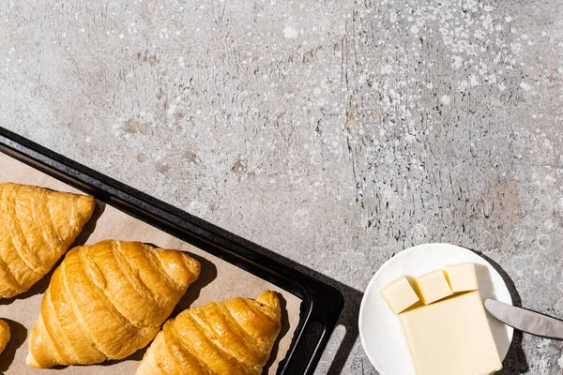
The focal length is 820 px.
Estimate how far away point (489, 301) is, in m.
0.60
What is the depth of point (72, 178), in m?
0.63
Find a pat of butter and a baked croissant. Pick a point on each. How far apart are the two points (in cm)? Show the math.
Pat of butter: pixel (400, 294), depth ≈ 59.8 cm
Baked croissant: pixel (107, 302), depth ≈ 59.5 cm
Gap across the image ≈ 21.3 cm
Depth gap = 59.8 − 59.5 = 0.3 cm
Straight-line distance = √(gap across the image² + depth gap²) = √(21.3² + 0.3²) = 21.3 cm
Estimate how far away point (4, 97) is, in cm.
69.3
